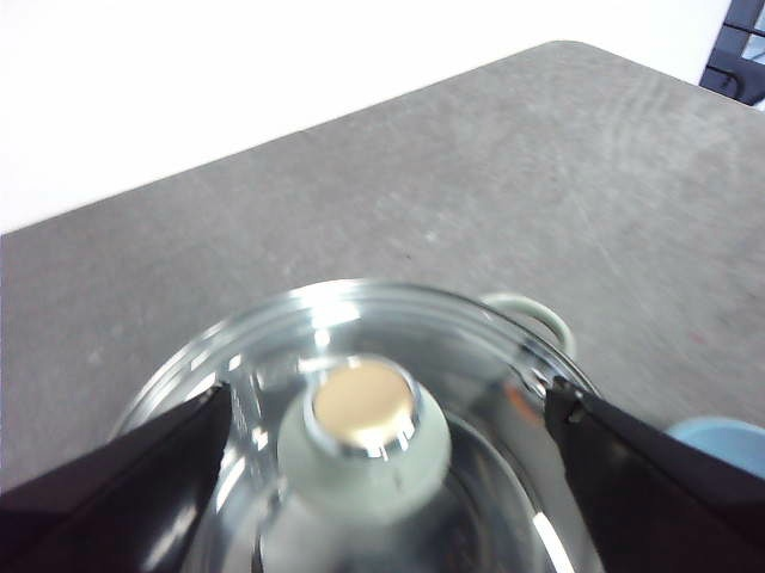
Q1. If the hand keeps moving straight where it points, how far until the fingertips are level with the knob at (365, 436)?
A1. 5 centimetres

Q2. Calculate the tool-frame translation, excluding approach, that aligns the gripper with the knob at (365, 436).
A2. 1 centimetre to the left / 5 centimetres down

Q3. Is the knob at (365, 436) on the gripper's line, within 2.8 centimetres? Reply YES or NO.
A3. NO

